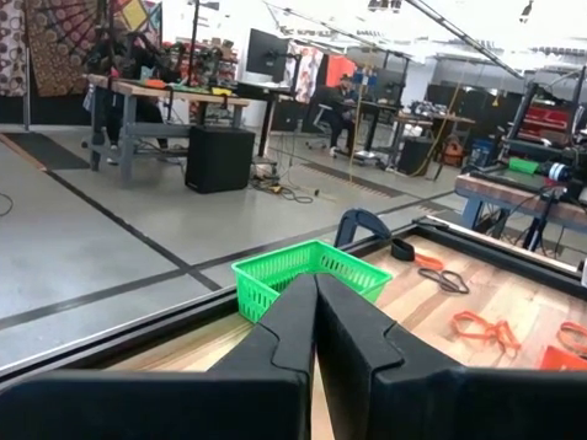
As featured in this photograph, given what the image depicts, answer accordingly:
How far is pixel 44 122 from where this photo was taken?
4480mm

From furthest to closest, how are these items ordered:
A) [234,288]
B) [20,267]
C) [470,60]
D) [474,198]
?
[470,60]
[20,267]
[474,198]
[234,288]

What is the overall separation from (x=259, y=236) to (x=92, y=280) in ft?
4.101

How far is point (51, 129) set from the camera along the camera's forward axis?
4.629 meters

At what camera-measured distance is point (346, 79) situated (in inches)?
199.64

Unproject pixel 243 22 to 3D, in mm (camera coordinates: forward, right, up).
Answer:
(4321, -551, 2149)

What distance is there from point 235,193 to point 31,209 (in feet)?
5.631

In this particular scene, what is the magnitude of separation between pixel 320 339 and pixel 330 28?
204.43 inches

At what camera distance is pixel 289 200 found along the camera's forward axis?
3.930 meters

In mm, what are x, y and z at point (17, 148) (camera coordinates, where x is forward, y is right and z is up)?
(3902, -2779, 727)

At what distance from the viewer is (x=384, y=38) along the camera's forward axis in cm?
480.8

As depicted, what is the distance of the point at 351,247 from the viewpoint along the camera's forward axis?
635mm

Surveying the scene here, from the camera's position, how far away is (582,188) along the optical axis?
1.571 meters

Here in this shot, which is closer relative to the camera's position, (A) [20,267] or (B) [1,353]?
(B) [1,353]

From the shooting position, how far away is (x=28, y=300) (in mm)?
1740

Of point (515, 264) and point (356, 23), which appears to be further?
point (356, 23)

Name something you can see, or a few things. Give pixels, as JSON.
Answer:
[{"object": "green basket", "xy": [313, 267]}]

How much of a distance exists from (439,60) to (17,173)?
4684mm
